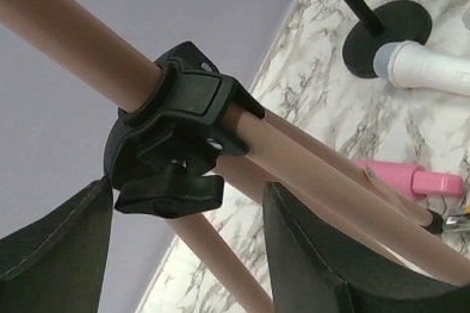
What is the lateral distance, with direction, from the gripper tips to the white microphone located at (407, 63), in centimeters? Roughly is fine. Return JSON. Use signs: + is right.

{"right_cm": 21}

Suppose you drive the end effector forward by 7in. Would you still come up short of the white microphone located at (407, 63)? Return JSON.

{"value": true}

